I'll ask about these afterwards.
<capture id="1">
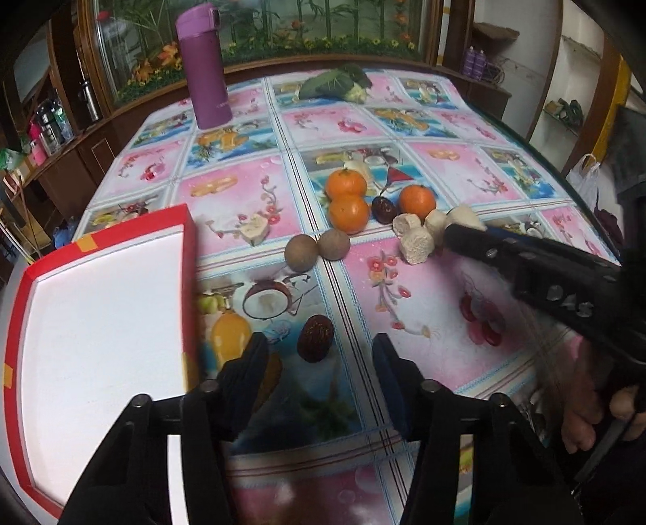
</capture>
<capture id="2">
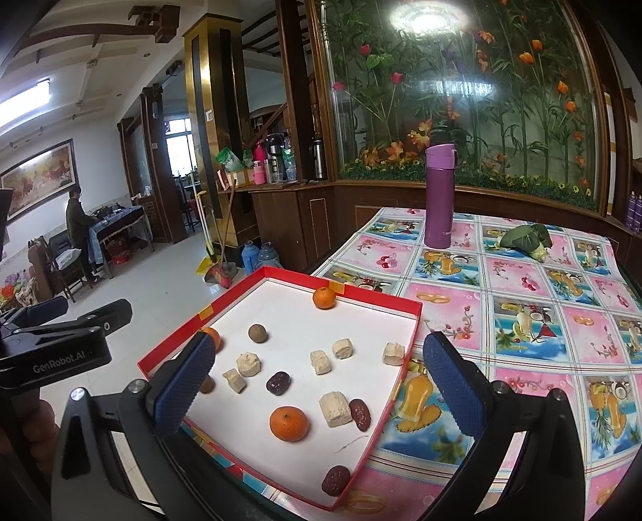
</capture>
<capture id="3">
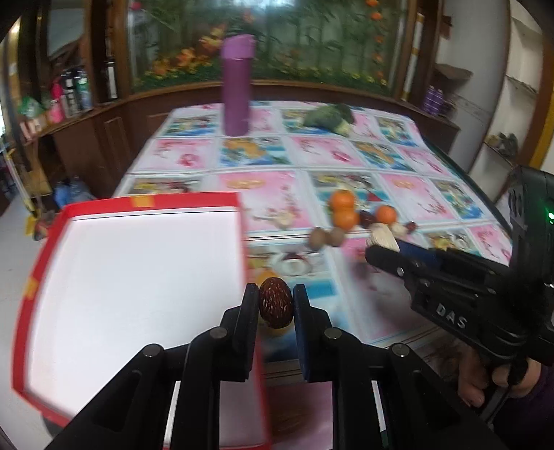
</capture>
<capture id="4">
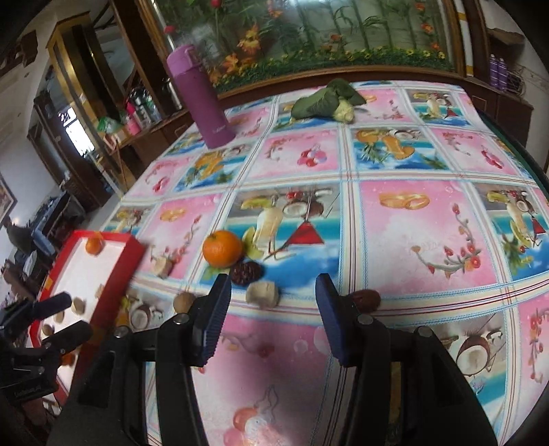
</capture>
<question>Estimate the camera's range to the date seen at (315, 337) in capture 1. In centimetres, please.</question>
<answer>13.7</answer>
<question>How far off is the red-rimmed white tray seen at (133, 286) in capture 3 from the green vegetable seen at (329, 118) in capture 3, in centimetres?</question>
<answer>52.6</answer>
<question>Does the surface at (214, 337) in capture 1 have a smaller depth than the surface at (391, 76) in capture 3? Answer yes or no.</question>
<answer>Yes.</answer>
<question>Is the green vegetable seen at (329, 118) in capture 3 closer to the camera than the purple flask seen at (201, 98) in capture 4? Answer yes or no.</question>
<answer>No.</answer>
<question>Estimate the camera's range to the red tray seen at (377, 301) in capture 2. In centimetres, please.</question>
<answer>33.1</answer>
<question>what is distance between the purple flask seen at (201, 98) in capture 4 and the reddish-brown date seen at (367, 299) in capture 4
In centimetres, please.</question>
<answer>40.3</answer>
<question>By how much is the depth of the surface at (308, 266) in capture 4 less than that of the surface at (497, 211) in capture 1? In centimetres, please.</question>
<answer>5.6</answer>
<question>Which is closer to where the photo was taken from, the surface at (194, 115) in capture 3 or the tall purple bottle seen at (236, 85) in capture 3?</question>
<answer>tall purple bottle seen at (236, 85) in capture 3</answer>
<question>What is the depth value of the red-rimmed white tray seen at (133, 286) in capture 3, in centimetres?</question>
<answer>18.6</answer>
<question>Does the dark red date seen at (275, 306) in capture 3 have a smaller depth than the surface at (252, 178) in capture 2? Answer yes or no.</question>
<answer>Yes.</answer>
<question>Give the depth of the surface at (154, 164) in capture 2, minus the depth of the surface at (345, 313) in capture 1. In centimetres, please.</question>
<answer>263.0</answer>
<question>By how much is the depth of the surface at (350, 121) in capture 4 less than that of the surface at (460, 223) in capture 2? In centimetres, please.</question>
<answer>24.6</answer>
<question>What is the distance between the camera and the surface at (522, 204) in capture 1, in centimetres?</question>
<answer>23.5</answer>
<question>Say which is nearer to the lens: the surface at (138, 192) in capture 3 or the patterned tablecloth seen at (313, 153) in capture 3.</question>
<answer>surface at (138, 192) in capture 3</answer>
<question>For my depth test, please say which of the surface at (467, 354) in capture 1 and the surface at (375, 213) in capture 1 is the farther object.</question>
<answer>surface at (375, 213) in capture 1</answer>
